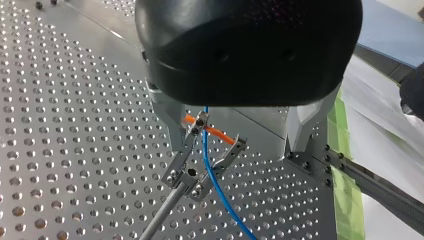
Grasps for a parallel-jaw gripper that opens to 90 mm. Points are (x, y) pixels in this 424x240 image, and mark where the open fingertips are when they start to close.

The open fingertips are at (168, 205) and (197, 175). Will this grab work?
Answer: No

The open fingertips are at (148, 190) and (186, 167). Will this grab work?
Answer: No

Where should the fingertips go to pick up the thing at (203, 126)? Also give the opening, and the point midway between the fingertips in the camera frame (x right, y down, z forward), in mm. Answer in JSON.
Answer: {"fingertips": [[189, 173], [215, 152]], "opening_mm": 29, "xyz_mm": [-7, 20, 186]}

